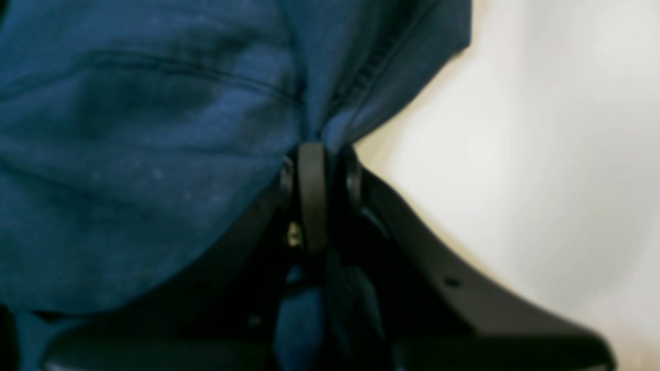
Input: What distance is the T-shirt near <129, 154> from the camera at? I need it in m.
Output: It's roughly 0.109 m from the lens.
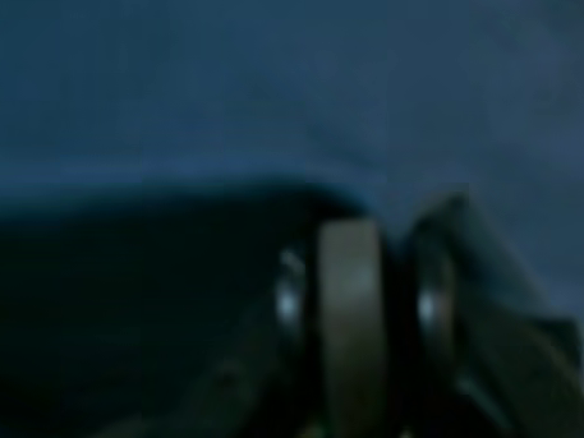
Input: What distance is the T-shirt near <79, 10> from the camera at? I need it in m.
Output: It's roughly 0.182 m from the lens.
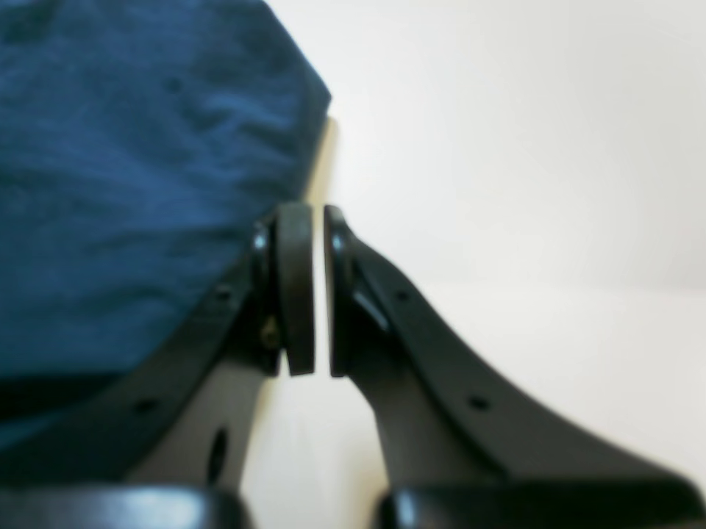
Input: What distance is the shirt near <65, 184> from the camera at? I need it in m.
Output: It's roughly 0.172 m from the lens.
